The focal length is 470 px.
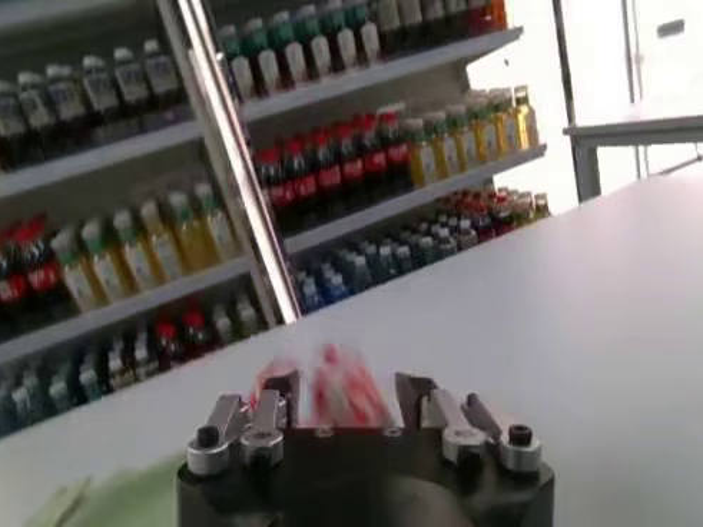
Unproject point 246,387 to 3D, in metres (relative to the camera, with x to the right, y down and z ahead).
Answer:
(-0.098, 0.116, 0.434)

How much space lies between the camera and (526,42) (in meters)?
2.051

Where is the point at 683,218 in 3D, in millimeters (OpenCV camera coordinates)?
(368, -50, 548)

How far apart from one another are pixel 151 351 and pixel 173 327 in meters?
0.085

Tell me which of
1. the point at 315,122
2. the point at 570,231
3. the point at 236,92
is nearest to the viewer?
the point at 570,231

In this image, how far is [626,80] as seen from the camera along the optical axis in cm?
234.3

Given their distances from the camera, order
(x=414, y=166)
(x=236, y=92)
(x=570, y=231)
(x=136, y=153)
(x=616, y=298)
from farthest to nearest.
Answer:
(x=414, y=166)
(x=236, y=92)
(x=136, y=153)
(x=570, y=231)
(x=616, y=298)

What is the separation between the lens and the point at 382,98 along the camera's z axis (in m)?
1.644

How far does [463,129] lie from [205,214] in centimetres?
77.4

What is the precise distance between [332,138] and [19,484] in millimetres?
1101

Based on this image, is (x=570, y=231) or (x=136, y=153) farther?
(x=136, y=153)

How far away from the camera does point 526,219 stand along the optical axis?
1503 millimetres

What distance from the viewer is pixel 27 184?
100.7 centimetres

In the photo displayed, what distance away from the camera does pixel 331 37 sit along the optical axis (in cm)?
125.4

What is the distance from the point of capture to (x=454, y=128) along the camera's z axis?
1401mm

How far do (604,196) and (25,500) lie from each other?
748 mm

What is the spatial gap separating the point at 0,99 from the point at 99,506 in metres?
1.038

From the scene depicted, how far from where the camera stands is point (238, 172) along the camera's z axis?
107.5cm

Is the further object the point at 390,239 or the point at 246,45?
the point at 390,239

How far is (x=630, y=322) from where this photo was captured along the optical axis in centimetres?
38.5

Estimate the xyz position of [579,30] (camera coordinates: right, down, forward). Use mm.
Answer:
(1006, -1031, 2168)

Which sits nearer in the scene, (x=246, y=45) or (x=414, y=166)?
(x=246, y=45)

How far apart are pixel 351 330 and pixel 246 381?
11.9 centimetres
